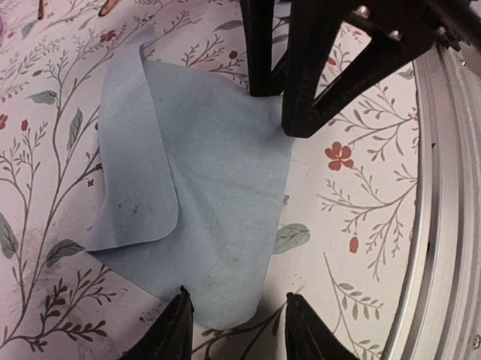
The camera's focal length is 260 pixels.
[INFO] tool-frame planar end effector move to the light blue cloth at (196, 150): Left: 2.2 cm and up: 4.4 cm.
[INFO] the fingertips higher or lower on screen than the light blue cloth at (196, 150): Lower.
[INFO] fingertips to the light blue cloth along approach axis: 6.0 cm.
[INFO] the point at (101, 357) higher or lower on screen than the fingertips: Lower.
